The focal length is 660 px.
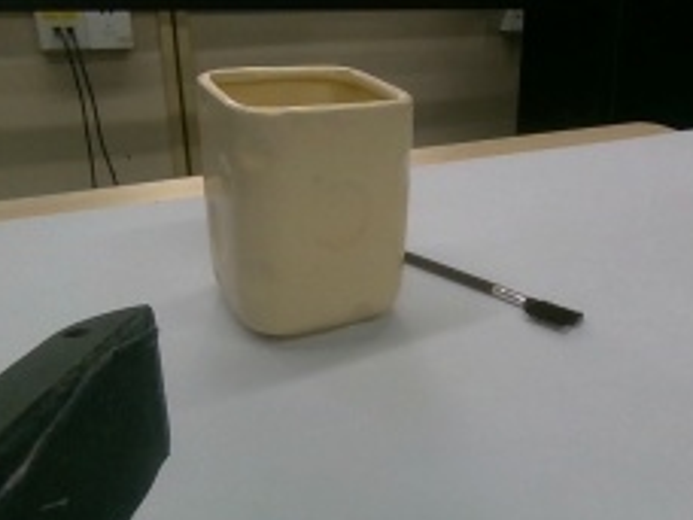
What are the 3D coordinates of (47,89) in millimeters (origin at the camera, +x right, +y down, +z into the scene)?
(-581, -332, 1367)

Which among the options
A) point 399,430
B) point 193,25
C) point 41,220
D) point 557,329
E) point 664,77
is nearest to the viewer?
point 399,430

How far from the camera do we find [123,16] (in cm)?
136.5

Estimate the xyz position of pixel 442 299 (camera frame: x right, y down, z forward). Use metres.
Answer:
(0.052, 0.021, 0.349)

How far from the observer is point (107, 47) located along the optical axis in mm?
1380

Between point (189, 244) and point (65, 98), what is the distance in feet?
3.719

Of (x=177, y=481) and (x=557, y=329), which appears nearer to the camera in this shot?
(x=177, y=481)

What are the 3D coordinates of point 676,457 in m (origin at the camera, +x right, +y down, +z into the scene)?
(0.128, 0.076, 0.240)

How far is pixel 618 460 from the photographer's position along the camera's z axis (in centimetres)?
24.0

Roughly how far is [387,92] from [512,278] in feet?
0.439

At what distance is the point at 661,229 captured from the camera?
437mm

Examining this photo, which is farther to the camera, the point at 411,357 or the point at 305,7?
the point at 305,7

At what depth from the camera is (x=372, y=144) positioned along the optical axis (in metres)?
0.282

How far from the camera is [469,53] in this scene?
1.816 metres

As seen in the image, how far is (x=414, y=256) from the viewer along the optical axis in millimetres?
388

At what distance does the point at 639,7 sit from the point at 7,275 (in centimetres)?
136.5

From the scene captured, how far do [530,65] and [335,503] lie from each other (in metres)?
1.409

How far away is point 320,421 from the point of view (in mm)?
261

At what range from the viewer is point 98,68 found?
1.398 meters

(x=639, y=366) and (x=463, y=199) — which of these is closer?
(x=639, y=366)

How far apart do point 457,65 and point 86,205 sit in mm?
1478

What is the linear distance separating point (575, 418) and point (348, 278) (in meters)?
0.118

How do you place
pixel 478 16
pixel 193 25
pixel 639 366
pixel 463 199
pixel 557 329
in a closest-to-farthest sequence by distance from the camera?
pixel 639 366 → pixel 557 329 → pixel 463 199 → pixel 193 25 → pixel 478 16
